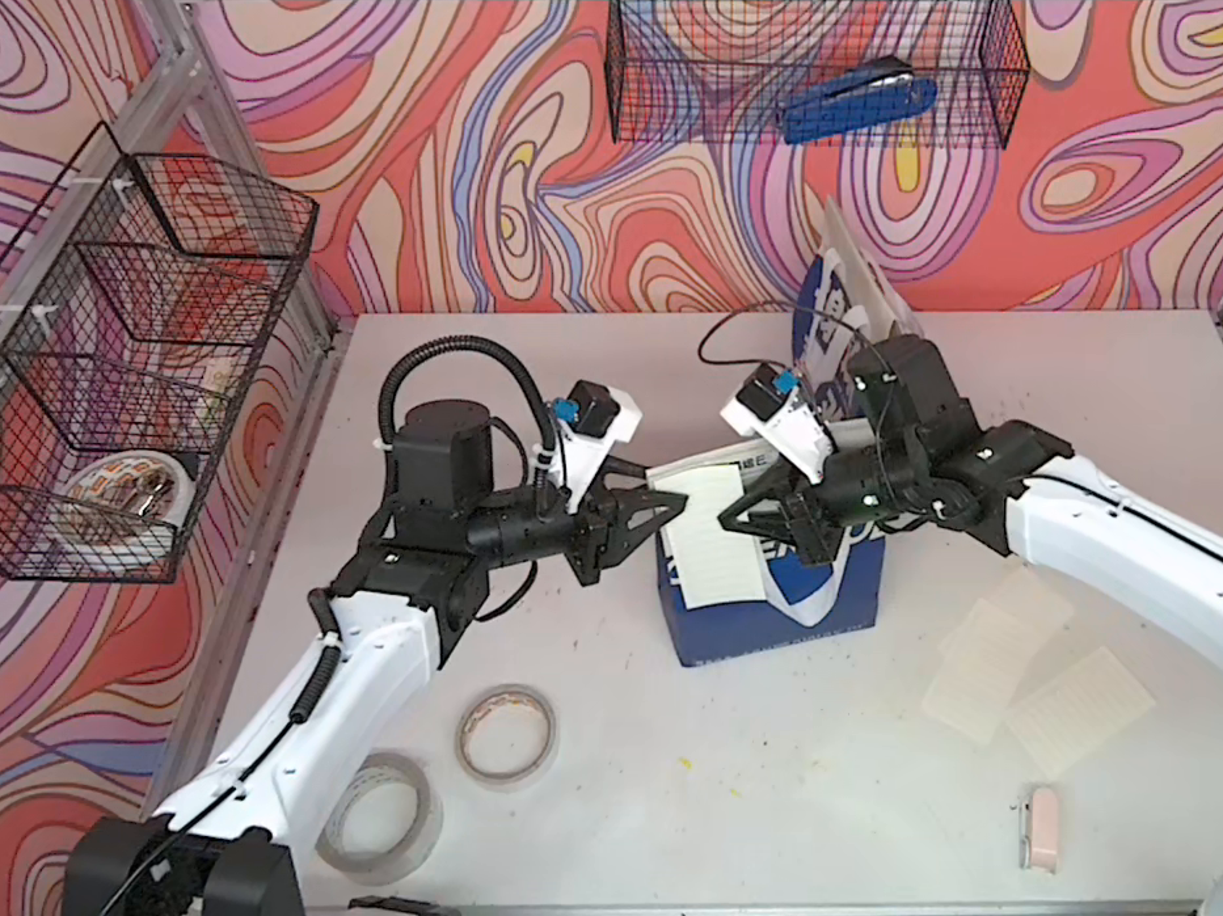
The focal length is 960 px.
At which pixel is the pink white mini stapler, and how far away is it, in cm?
(1044, 803), 82.0 cm
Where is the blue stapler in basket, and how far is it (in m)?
(876, 93), 0.908 m
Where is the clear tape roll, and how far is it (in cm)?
(387, 824), 83.3 cm
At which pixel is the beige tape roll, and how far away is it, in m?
(506, 734), 0.890 m
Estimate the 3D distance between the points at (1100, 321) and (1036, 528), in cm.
74.9
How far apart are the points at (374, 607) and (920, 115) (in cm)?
65.2
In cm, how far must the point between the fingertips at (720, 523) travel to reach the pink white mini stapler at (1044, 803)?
36.8
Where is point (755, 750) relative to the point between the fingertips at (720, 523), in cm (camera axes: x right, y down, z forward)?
3.1, 21.9, 9.2
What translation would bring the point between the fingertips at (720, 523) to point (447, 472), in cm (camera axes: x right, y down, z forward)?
-17.5, -5.2, -16.3
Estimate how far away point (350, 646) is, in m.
0.542
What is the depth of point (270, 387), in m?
1.158
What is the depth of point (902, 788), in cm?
86.3
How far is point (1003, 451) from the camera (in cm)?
63.4
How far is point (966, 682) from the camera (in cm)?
92.5
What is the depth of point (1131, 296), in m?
1.253
